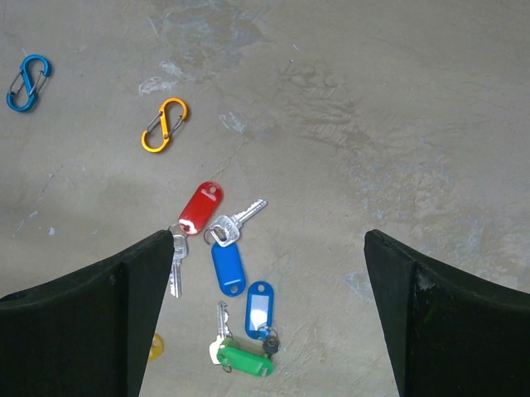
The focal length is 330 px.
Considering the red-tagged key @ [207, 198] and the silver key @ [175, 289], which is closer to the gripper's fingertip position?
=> red-tagged key
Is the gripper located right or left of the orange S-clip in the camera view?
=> right
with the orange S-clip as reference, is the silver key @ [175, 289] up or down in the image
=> down
